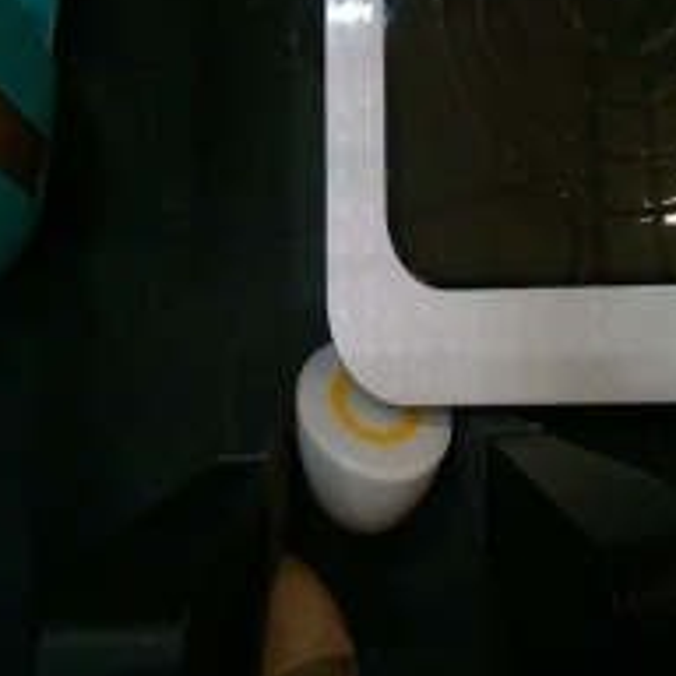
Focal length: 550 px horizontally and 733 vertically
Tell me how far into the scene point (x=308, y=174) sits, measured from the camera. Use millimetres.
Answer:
around 156 mm
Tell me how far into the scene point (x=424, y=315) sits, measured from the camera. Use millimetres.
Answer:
around 128 mm
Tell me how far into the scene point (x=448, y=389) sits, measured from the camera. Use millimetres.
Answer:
around 127 mm
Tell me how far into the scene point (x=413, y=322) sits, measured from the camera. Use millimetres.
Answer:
around 129 mm
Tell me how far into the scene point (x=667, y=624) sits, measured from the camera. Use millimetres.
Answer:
around 69 mm
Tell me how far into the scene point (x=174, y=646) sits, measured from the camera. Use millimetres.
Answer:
around 70 mm
